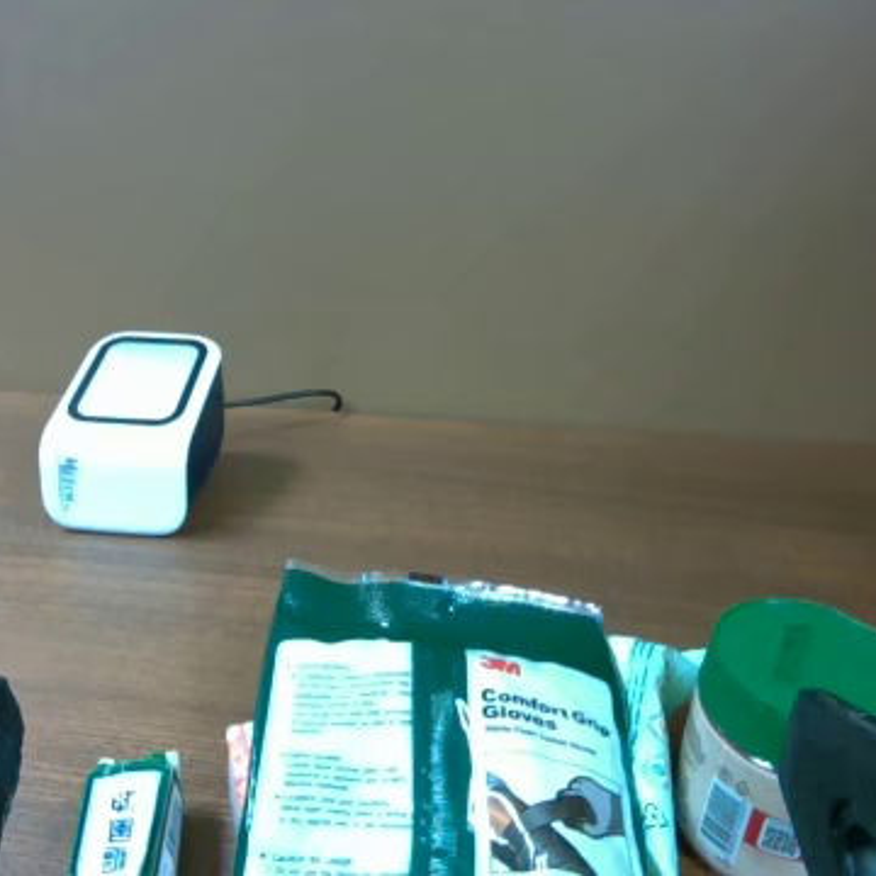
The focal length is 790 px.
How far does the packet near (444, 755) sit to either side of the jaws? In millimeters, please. right: 13
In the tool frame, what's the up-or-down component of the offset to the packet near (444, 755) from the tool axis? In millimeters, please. down: 132
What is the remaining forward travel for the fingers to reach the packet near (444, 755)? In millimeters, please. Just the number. 121
